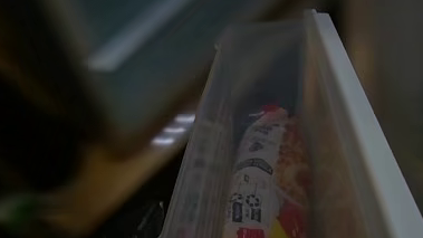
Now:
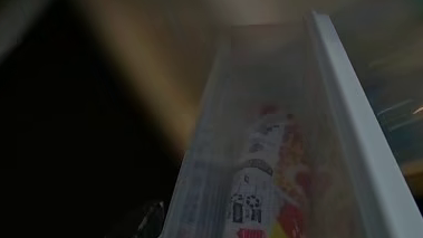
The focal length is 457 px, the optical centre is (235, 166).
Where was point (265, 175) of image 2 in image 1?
moved
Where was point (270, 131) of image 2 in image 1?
moved
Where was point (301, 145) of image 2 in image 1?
moved
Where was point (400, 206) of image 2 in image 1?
on the gripper
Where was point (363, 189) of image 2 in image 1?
on the gripper
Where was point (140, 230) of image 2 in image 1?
on the gripper
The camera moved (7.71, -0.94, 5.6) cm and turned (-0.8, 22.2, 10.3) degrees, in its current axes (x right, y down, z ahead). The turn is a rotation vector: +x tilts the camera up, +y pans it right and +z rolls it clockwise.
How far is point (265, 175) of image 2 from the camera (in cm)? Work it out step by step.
Same point in image 1: it moved, so can't triangulate
Depth by eye ~ 11.4 cm
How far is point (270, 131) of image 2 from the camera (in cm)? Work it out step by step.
Same point in image 1: it moved, so can't triangulate
Depth by eye ~ 13.9 cm
